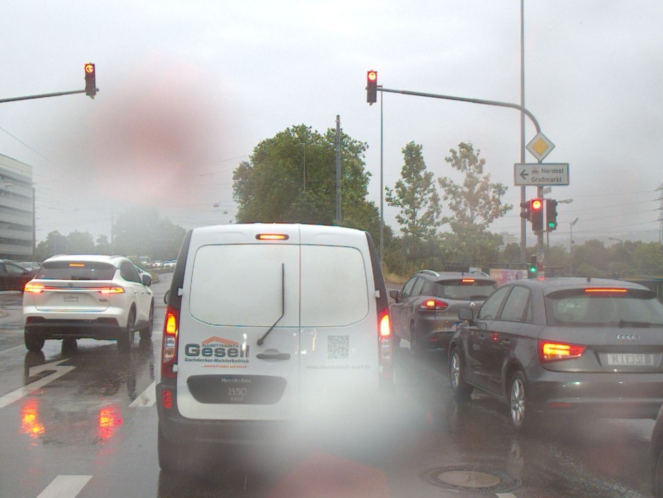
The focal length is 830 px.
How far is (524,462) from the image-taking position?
24.4 ft

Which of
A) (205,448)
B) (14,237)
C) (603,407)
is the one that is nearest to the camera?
(205,448)

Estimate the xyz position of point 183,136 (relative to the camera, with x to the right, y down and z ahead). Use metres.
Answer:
(-1.00, -0.72, 5.60)

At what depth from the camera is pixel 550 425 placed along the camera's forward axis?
7441 millimetres

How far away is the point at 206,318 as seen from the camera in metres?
5.73

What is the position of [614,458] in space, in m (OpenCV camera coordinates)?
(2.43, 1.71, 7.22)

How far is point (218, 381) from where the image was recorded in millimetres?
5695

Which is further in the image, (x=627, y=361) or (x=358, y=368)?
(x=627, y=361)

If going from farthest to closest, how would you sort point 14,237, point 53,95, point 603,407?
point 53,95, point 14,237, point 603,407

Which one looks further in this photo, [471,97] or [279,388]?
[471,97]

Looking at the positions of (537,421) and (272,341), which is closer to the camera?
(272,341)

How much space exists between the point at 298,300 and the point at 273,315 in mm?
203

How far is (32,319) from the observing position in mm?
13916

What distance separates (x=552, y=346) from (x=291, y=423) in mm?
2903

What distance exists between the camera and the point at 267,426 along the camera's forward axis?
5.68 metres

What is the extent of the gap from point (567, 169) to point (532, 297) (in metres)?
16.7

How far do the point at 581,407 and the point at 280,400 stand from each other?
120 inches

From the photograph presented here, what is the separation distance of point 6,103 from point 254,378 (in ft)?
63.7

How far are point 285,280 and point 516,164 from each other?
18.6 m

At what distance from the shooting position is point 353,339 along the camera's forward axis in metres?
5.79

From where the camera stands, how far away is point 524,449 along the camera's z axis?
7.67 m

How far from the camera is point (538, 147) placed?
23.5 meters

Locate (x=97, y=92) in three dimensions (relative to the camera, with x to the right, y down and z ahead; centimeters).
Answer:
(-635, -405, 2252)
